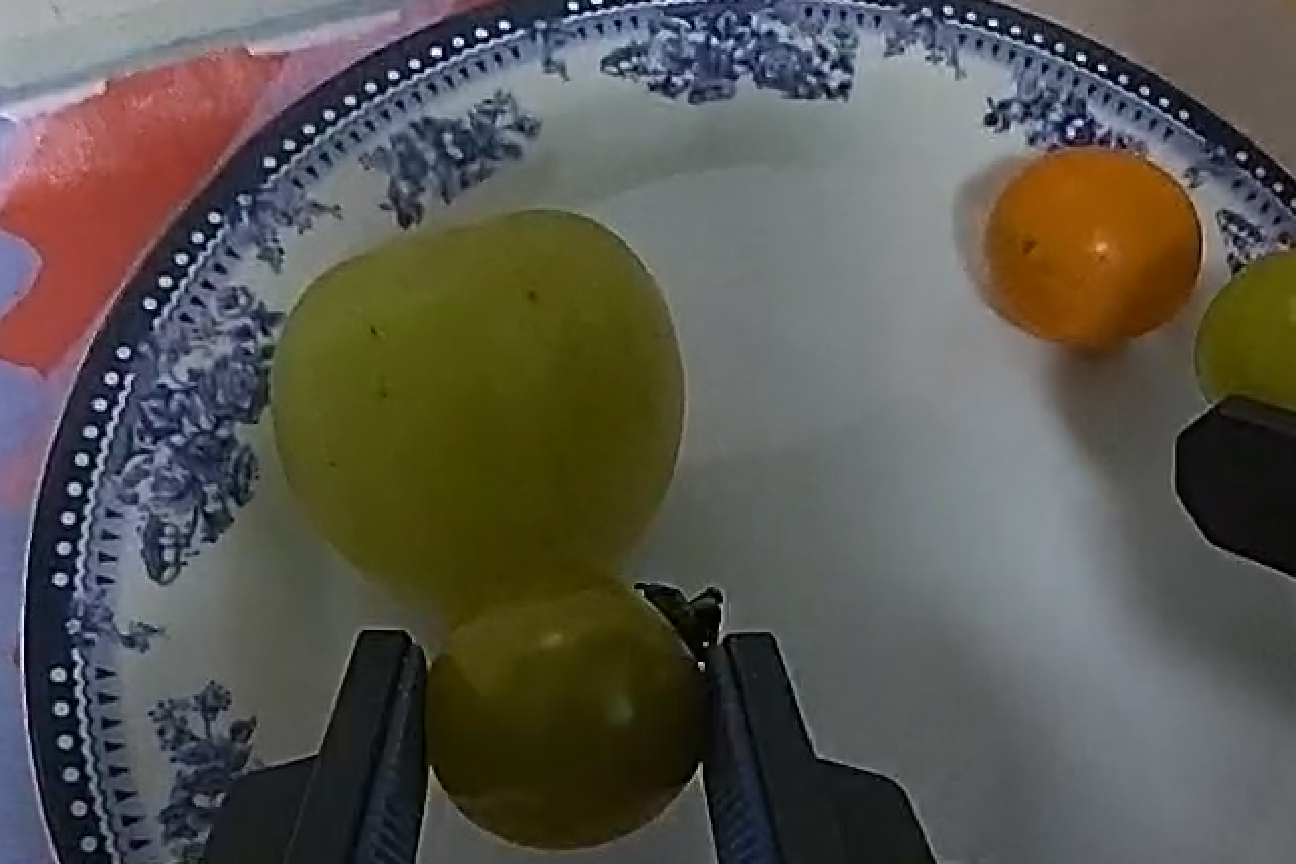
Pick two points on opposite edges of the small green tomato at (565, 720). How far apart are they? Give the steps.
Real size: about 2.4 cm
Edge pixels: (539, 593), (592, 846)
Size in pixels = sqrt((592 - 539)^2 + (846 - 593)^2) = 258 px
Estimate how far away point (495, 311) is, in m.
0.13
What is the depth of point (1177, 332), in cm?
18.7
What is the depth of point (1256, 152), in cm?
19.7
